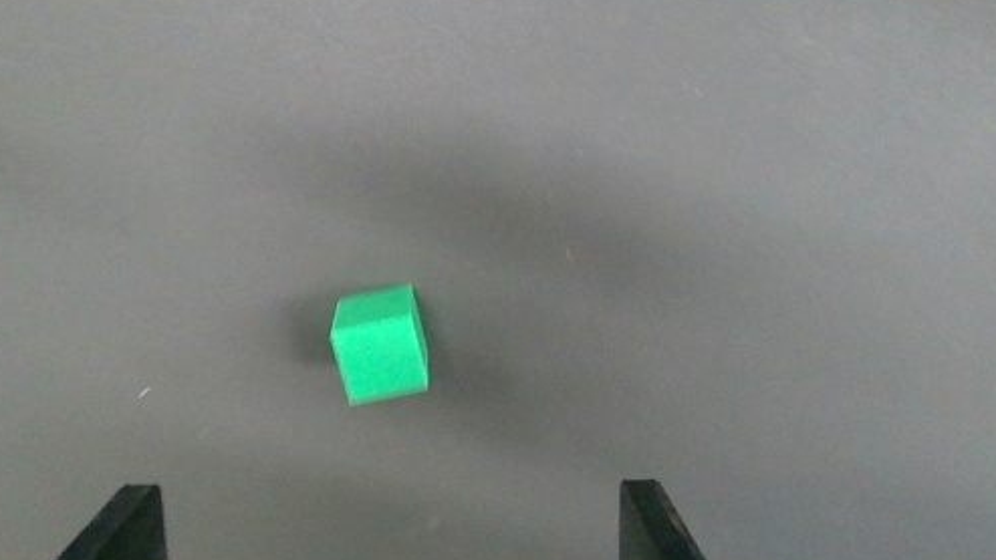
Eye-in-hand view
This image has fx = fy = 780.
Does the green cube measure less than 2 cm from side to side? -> nope
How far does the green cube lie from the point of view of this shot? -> 33 cm
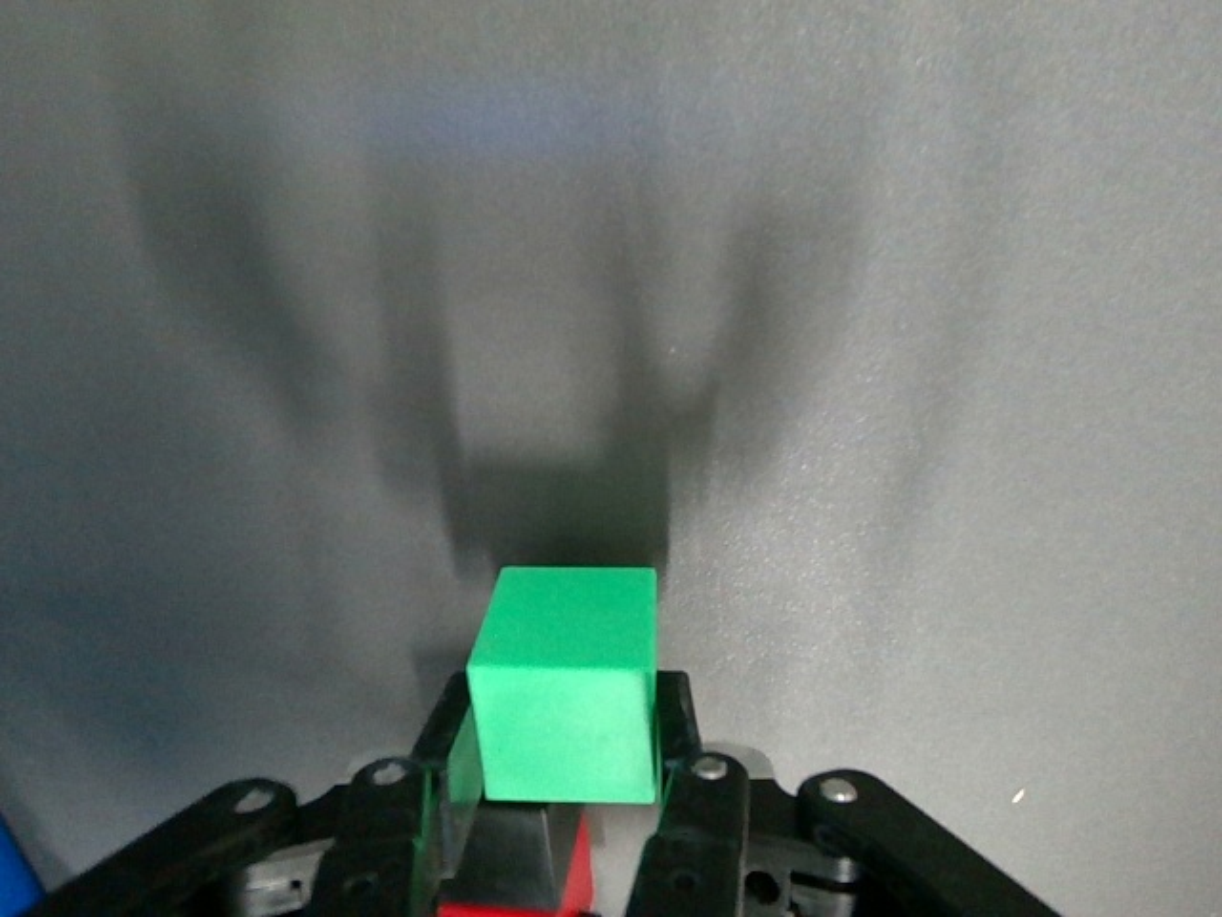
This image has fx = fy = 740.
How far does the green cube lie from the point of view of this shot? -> 14 cm
